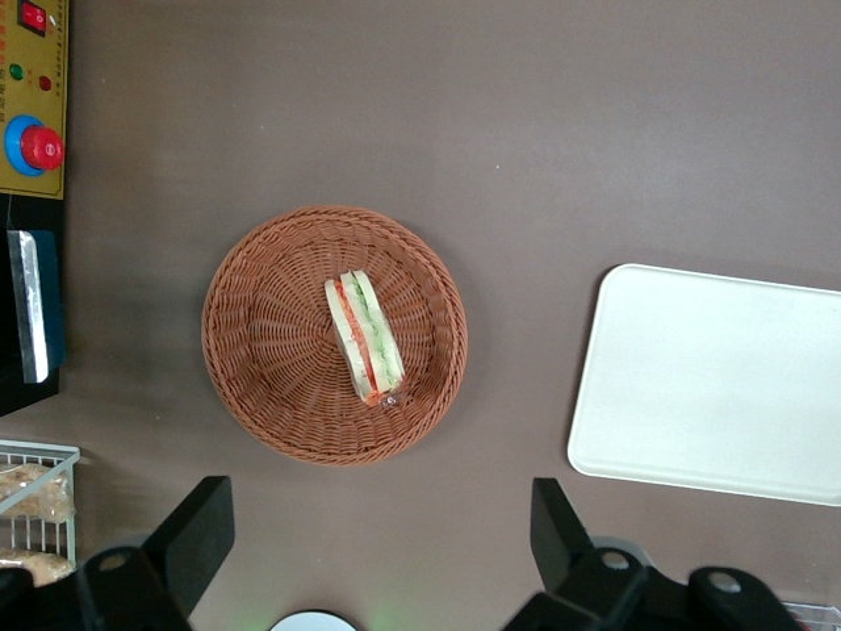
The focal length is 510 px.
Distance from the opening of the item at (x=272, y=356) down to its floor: 1.7 inches
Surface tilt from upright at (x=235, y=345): 38°
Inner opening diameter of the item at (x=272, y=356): 10.9 inches
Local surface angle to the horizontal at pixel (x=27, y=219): 82°
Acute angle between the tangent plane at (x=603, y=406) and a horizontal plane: 1°
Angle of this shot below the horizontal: 79°
